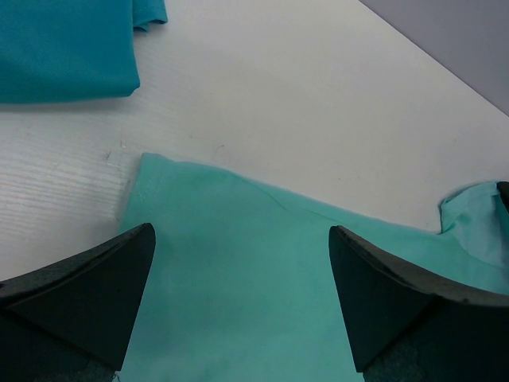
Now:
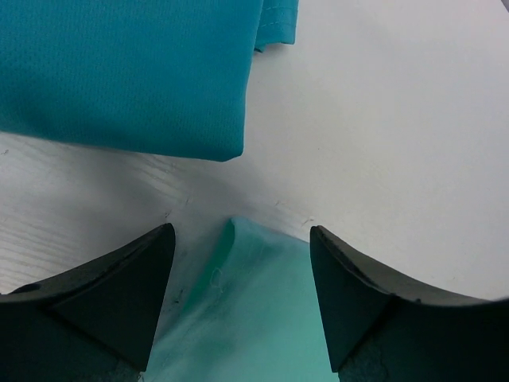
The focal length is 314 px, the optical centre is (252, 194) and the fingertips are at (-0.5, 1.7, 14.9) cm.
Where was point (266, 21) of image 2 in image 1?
[140, 7]
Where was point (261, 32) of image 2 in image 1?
[138, 15]
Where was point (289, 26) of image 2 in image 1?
[160, 9]
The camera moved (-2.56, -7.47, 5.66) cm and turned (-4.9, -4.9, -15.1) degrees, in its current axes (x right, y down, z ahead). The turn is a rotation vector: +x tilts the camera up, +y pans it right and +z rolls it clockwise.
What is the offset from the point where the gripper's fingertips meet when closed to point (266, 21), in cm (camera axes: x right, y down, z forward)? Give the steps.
Same point in image 1: (140, 7)
Lens distortion: small
Without the rotation = (140, 7) rotated by (4.9, 4.9, 15.1) degrees = (221, -48)
Disparity in y = -48 - 21 = -69 px
Pixels from centre = -48 - 194 = -242 px
Depth = (focal length × move down - pixels from centre × move ahead) / disparity = (314 × (-7.47) - (-242) × 5.66) / (-69) = (-2345.58 - (-1369.72)) / (-69) = -975.86 / (-69) = 14.1 cm
Right of the camera = (x - centre x) × depth / focal length = (266 - 252) × 14.1 / 314 = 0.6 cm
Down from the camera = (y - centre y) × depth / focal length = (21 - 194) × 14.1 / 314 = -7.8 cm
From the fingertips = (right, down, depth) - fingertips = (0.6, -7.8, 14.1) - (-0.5, 1.7, 14.9) = (1.1, -9.5, -0.8) cm
Would closing now pinch that exact spot? no
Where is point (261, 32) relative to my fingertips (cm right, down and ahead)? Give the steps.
Same point in image 1: (138, 15)
Lens distortion: small
Without the rotation = (138, 15) rotated by (4.9, 4.9, 15.1) degrees = (217, -39)
Disparity in y = -39 - 32 = -71 px
Pixels from centre = -39 - 194 = -233 px
Depth = (focal length × move down - pixels from centre × move ahead) / disparity = (314 × (-7.47) - (-233) × 5.66) / (-71) = (-2345.58 - (-1318.78)) / (-71) = -1026.8 / (-71) = 14.5 cm
Right of the camera = (x - centre x) × depth / focal length = (261 - 252) × 14.5 / 314 = 0.4 cm
Down from the camera = (y - centre y) × depth / focal length = (32 - 194) × 14.5 / 314 = -7.5 cm
From the fingertips = (right, down, depth) - fingertips = (0.4, -7.5, 14.5) - (-0.5, 1.7, 14.9) = (0.9, -9.2, -0.4) cm
Would closing now pinch that exact spot? no
